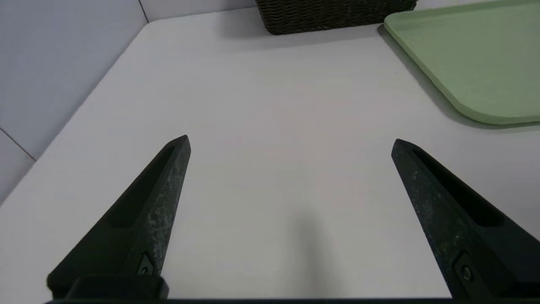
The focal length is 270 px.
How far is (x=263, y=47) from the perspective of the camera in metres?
0.412

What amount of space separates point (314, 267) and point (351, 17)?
38.8 cm

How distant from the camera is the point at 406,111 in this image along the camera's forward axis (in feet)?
0.871

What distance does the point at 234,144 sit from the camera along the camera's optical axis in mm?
262

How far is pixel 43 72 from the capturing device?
11.92 inches

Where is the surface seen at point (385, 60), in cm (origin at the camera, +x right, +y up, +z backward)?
(14.6, 11.8, -34.1)

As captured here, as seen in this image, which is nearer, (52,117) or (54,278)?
(54,278)

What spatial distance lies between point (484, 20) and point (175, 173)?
48.6 centimetres

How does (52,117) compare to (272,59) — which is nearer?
(52,117)

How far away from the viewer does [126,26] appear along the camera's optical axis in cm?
48.9

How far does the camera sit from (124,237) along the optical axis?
0.070 metres

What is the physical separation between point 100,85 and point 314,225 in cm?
37.1

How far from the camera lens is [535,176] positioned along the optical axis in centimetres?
19.7

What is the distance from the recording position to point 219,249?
0.186 m

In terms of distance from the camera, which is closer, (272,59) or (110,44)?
(272,59)

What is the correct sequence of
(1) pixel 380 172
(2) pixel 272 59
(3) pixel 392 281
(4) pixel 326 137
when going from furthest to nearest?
(2) pixel 272 59
(4) pixel 326 137
(1) pixel 380 172
(3) pixel 392 281

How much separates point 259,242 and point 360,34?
35.2 centimetres

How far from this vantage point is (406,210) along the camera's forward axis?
190 mm

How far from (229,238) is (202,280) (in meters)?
0.031

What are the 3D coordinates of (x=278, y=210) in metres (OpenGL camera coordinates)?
(0.006, -0.042, -0.203)

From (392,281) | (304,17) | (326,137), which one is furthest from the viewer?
(304,17)

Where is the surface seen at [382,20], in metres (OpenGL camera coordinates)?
(0.178, 0.211, -0.427)

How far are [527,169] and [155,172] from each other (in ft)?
0.842
